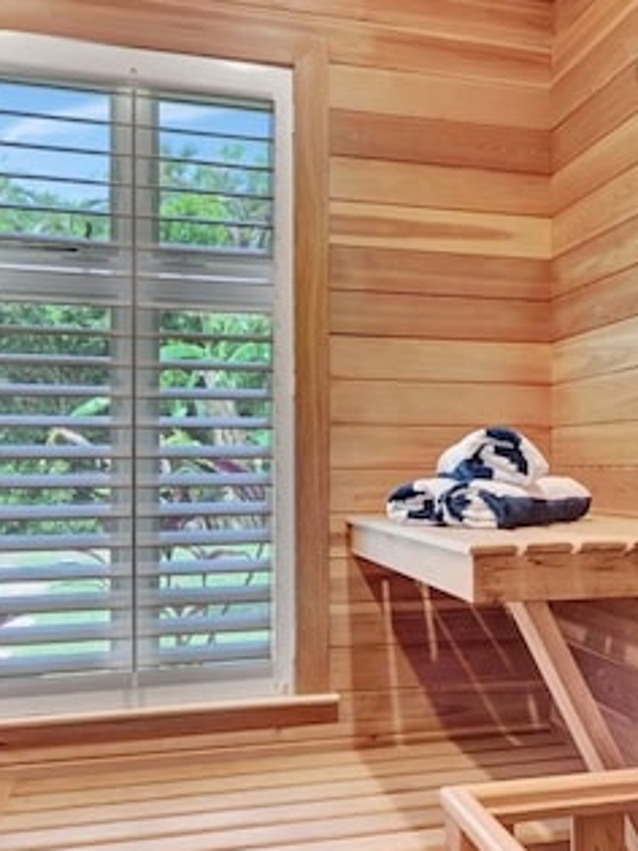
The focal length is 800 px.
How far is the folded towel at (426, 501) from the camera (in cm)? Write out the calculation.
Edges: (385, 515), (457, 481)
Real size: about 16.3 cm
Size in the image = sqrt((457 - 385)^2 + (515 - 481)^2) = 80 px
Depth = focal length * real size / size in the image = 800 * 16.3 / 80 = 163.0 cm
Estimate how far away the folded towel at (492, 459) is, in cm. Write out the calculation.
Edges: (437, 458), (549, 464)
Real size: about 21.8 cm
Size in the image = sqrt((549 - 437)^2 + (464 - 458)^2) = 112 px
Depth = focal length * real size / size in the image = 800 * 21.8 / 112 = 155.7 cm
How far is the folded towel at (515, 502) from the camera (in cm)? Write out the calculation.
Edges: (439, 508), (592, 498)
Real size: about 29.0 cm
Size in the image = sqrt((592 - 439)^2 + (508 - 498)^2) = 153 px
Depth = focal length * real size / size in the image = 800 * 29.0 / 153 = 151.6 cm
